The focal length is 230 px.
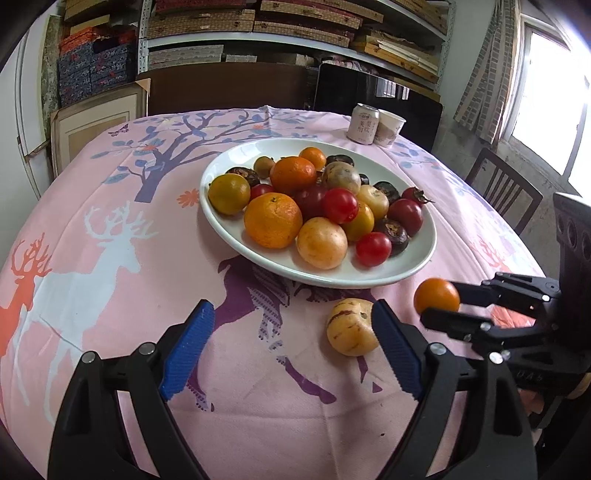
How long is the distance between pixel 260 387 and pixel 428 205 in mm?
341

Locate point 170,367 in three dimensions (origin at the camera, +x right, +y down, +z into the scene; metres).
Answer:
(-0.044, 0.045, 0.064)

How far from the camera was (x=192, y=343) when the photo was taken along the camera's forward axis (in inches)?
3.41

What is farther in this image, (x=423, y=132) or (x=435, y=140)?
(x=435, y=140)

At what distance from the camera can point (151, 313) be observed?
0.451 feet

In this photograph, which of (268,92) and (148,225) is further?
(268,92)

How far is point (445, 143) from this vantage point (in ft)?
4.253

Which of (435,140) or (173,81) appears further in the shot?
(435,140)

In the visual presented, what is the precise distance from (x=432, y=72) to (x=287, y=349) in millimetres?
1832

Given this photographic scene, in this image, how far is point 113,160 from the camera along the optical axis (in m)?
0.280

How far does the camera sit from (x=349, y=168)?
8.10 inches

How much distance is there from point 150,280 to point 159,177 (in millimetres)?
170

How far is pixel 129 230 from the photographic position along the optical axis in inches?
7.31

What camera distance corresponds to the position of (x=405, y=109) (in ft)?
3.696

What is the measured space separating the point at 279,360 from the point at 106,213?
240 millimetres

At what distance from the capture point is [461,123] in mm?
1060

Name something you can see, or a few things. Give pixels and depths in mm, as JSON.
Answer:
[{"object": "paper cup", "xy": [389, 128], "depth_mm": 453}, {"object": "pale striped fruit", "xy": [350, 326], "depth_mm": 126}, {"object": "can", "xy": [364, 123], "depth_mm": 441}]

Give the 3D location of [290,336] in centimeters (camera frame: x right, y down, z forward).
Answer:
(-0.1, 6.5, 14.8)
